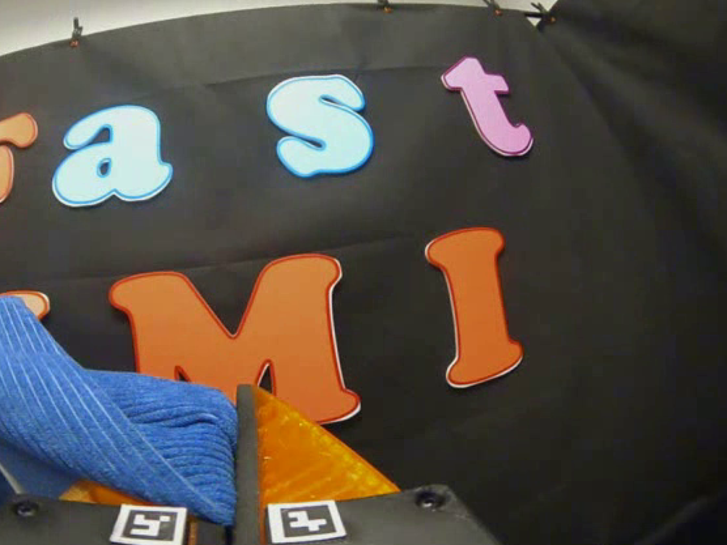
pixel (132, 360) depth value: 58.1 centimetres
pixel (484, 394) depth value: 70.3 centimetres
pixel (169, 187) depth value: 66.8 centimetres
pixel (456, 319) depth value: 72.0 centimetres
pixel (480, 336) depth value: 72.2 centimetres
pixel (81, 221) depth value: 61.2 centimetres
